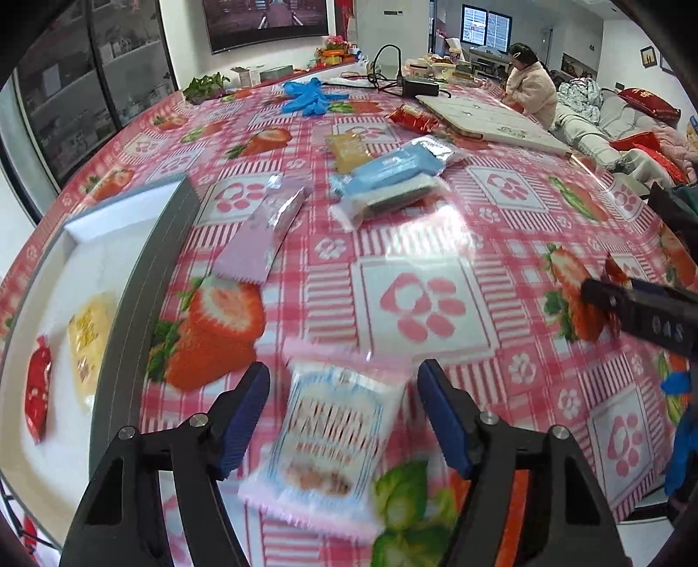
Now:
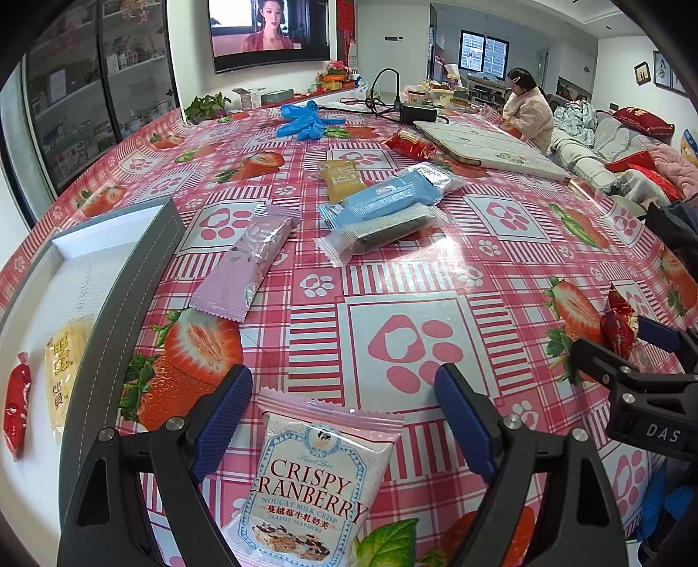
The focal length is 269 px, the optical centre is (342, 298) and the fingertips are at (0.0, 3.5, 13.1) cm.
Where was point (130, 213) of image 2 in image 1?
[145, 191]
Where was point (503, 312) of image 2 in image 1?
[502, 273]
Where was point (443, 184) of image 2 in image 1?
[445, 156]
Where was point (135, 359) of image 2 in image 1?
[160, 325]
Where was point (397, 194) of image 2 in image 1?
[402, 165]
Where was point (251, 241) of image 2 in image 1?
[268, 211]
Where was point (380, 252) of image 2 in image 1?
[388, 218]
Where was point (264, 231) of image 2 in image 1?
[279, 201]
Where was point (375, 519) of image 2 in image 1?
[390, 457]
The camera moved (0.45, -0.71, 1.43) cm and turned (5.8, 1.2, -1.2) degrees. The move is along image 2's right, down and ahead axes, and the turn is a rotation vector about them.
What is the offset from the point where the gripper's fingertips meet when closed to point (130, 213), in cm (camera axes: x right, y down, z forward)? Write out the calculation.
Same point in image 1: (145, 191)
Lens distortion: too large to triangulate
Estimated depth ≈ 16.8 cm
Right of the camera ≈ -18.2 cm
Down from the camera ≈ -7.3 cm
From the fingertips = (right, down, depth) - fingertips = (-18.2, -7.3, 16.8) - (0.0, 3.5, 13.1) = (-18.2, -10.8, 3.7) cm
Is that point where the fingertips would close? no
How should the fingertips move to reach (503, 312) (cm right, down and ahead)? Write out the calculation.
Same point in image 1: (502, 273)
Lens distortion: too large to triangulate
Estimated depth ≈ 13.8 cm
Right of the camera ≈ 9.5 cm
Down from the camera ≈ 0.8 cm
From the fingertips = (right, down, depth) - fingertips = (9.5, 0.8, 13.8) - (0.0, 3.5, 13.1) = (9.5, -2.7, 0.7) cm
Is that point where the fingertips would close? no
